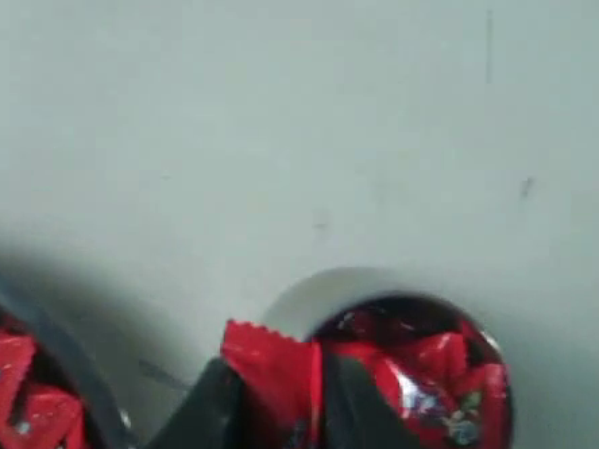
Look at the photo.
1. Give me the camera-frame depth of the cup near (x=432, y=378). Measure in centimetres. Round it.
18 cm
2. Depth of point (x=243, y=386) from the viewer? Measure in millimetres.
104 mm
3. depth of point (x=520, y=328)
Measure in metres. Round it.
0.26 m
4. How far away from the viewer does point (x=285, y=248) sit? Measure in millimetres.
247 mm
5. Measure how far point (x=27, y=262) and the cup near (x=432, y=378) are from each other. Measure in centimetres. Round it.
14 cm
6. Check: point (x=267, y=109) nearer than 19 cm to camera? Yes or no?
No
